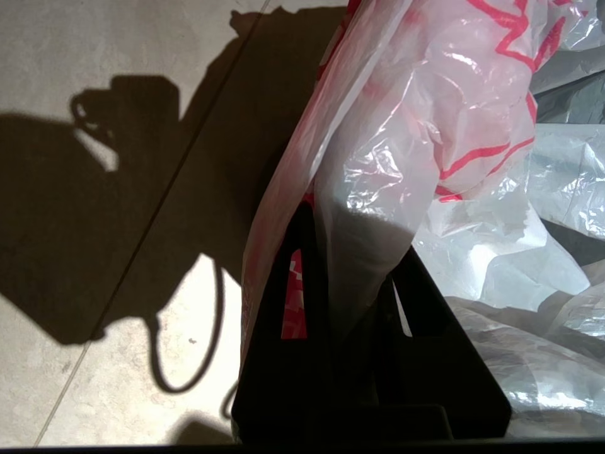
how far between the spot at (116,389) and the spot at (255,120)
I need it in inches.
~10.5 inches
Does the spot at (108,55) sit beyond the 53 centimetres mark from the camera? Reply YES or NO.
NO
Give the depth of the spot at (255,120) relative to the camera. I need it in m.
~0.379 metres
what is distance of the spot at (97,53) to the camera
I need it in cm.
~34.2 centimetres
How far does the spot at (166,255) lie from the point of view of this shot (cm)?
~35.8 centimetres
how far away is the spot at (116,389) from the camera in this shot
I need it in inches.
~13.9 inches
